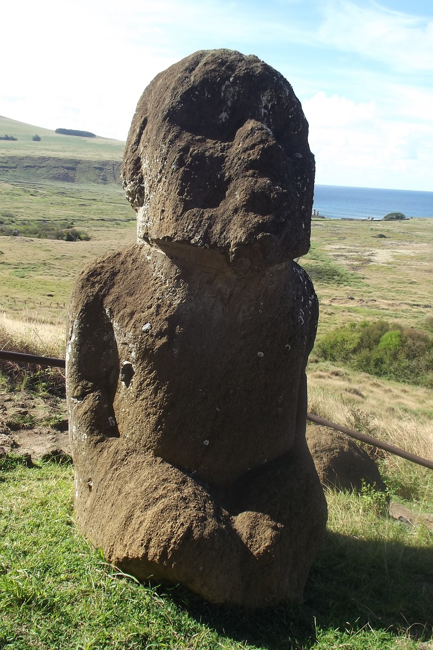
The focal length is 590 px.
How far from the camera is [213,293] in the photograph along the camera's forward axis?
2.81 meters

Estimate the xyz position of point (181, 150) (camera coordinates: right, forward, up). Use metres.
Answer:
(-0.16, 2.65, 0.79)

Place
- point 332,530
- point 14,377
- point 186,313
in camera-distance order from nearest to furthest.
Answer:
point 186,313 → point 332,530 → point 14,377

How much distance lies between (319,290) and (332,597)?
1242 inches

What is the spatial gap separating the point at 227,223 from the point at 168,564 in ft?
4.89

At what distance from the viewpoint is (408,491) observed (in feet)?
18.5

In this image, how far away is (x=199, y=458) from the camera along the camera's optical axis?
9.19 ft

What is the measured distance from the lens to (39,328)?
7.70 meters

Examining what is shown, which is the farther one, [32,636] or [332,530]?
[332,530]

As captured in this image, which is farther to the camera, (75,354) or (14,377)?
(14,377)

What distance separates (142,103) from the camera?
305cm

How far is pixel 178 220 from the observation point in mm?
2637

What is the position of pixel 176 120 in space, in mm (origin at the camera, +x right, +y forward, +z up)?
(-185, 2713, 941)

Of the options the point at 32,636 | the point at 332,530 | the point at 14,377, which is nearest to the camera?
the point at 32,636

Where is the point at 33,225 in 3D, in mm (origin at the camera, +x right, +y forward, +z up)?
(-14885, 47969, 8125)

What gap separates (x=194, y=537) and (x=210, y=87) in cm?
200

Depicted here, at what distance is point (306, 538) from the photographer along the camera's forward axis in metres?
2.89

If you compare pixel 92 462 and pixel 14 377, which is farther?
pixel 14 377

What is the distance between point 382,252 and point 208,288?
55.0 meters

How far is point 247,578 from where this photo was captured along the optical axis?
266 cm

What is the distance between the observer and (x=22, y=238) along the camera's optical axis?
40.8 metres

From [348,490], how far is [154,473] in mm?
2537

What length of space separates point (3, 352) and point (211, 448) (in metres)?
2.59
